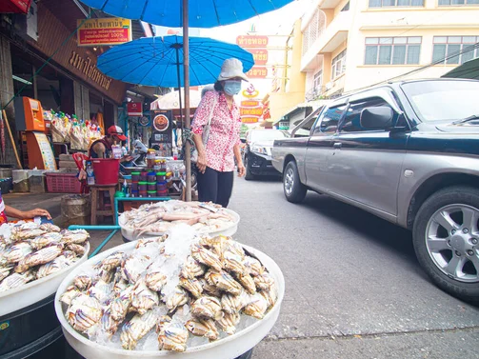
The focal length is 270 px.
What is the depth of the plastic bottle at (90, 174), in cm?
383.2
